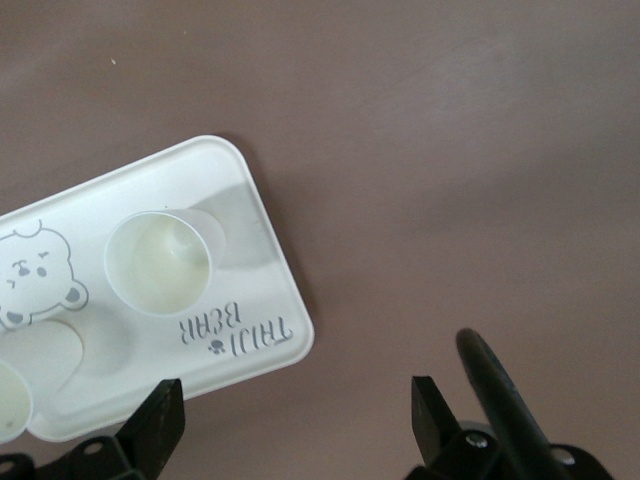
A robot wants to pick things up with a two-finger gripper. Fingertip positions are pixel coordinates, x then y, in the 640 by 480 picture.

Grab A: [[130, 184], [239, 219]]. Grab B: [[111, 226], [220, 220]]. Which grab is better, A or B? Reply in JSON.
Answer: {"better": "B", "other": "slips"}

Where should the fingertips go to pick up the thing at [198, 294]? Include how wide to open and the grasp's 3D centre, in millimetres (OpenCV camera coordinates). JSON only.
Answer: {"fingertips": [[132, 210], [204, 301]], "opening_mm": 90, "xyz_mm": [-120, 12, 304]}

